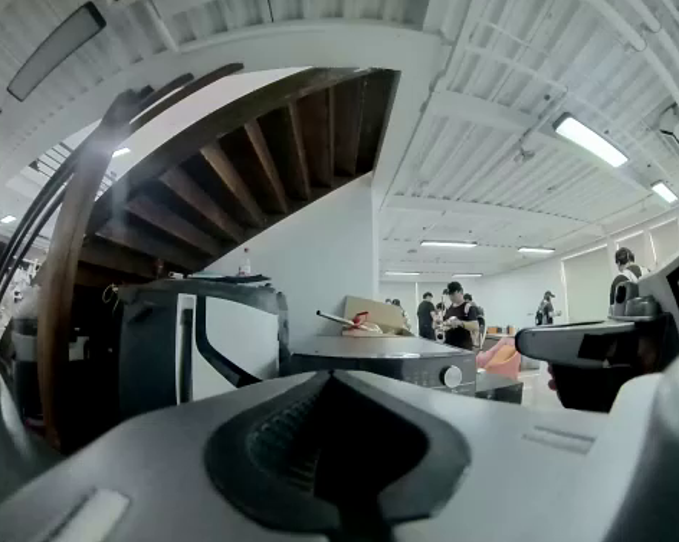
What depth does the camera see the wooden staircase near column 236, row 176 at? around 1.398 metres
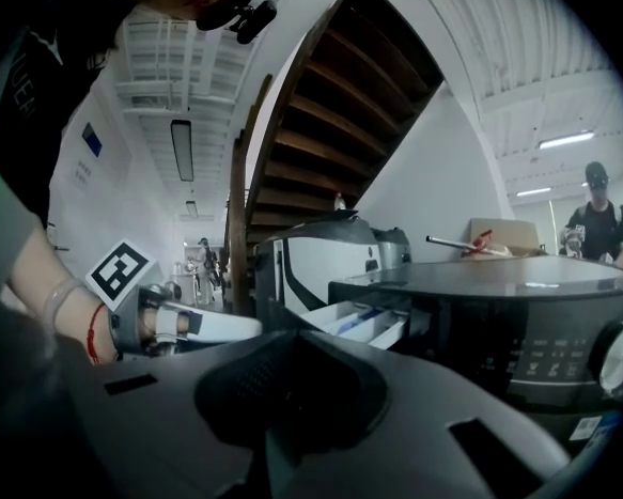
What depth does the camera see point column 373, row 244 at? around 0.793 metres
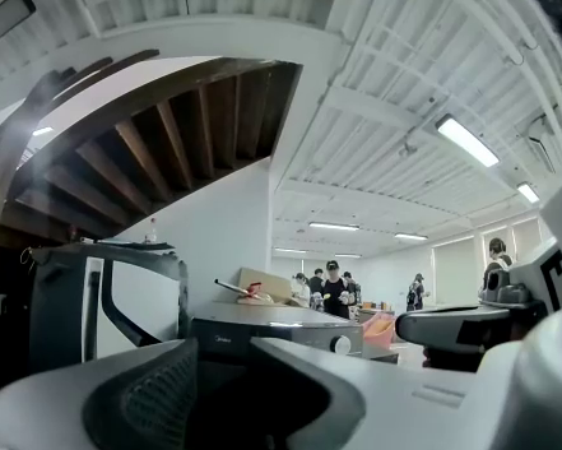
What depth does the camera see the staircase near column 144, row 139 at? around 1.146 metres
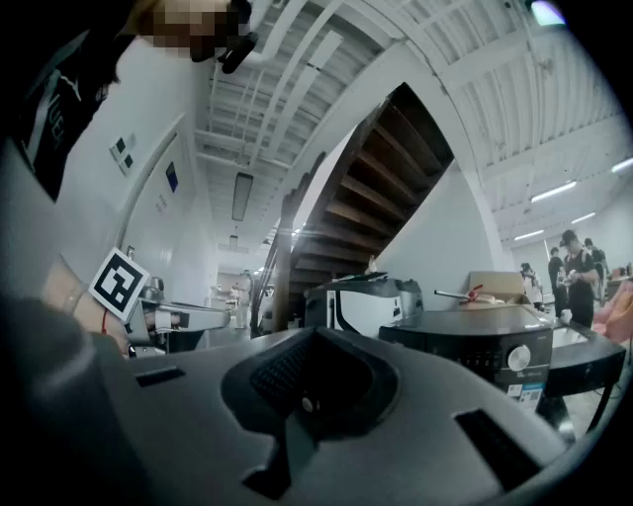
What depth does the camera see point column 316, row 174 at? around 1.577 metres
